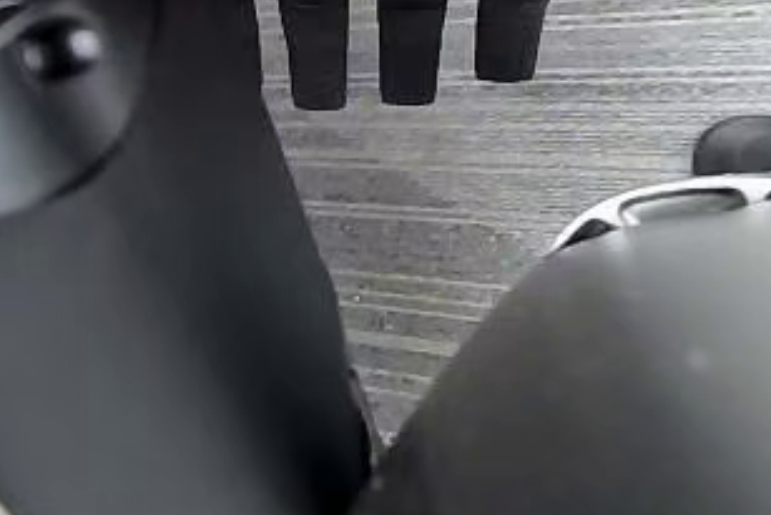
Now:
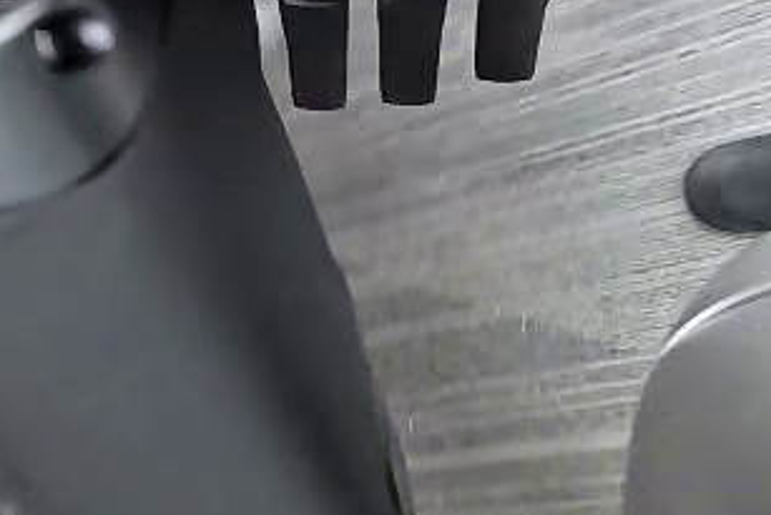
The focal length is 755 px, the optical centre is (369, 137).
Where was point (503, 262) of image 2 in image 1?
[492, 172]
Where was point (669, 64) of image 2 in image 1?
[721, 24]
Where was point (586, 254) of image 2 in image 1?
[576, 188]
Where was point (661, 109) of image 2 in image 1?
[698, 67]
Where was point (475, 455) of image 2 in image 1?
[410, 343]
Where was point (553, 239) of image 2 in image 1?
[548, 164]
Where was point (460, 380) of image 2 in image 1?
[417, 271]
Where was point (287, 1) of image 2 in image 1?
on the gripper
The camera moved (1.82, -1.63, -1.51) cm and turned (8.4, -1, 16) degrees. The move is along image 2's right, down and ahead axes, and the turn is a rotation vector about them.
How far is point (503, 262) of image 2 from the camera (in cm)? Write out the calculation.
In image 1: (492, 172)
Lens distortion: small
Corrected for the turn = (492, 172) rotated by (-8.4, 1, -16) degrees = (528, 245)
Disparity in x = 528 − 503 = 25 px
Pixels from centre = 528 − 369 = 159 px
Depth = (focal length × move right − pixels from centre × move ahead) ÷ disparity = (755 × 1.82 − 159 × (-1.51)) ÷ 25 = (1374.1 − (-240.09)) ÷ 25 = 1614.19 ÷ 25 = 64.6 cm
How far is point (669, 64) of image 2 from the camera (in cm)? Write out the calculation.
In image 1: (721, 24)
Lens distortion: small
Corrected for the turn = (721, 24) rotated by (-8.4, 1, -16) degrees = (701, 41)
Disparity in x = 701 − 669 = 32 px
Pixels from centre = 701 − 369 = 332 px
Depth = (focal length × move right − pixels from centre × move ahead) ÷ disparity = (755 × 1.82 − 332 × (-1.51)) ÷ 32 = (1374.1 − (-501.32)) ÷ 32 = 1875.42 ÷ 32 = 58.6 cm
